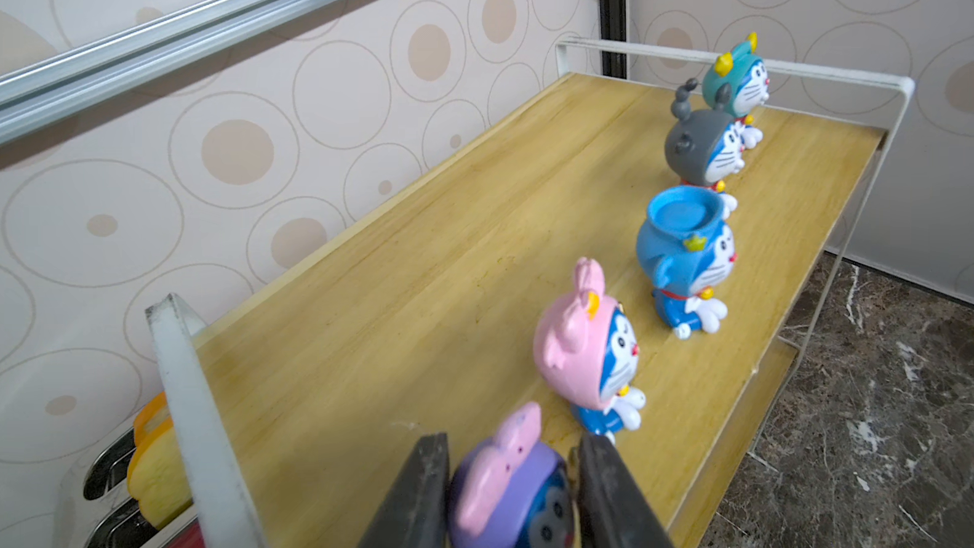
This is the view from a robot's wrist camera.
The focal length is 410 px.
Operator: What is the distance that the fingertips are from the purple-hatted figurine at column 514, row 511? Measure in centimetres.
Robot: 1.8 centimetres.
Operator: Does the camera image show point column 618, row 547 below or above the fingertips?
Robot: Below.
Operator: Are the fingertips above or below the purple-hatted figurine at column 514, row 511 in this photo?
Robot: Above.
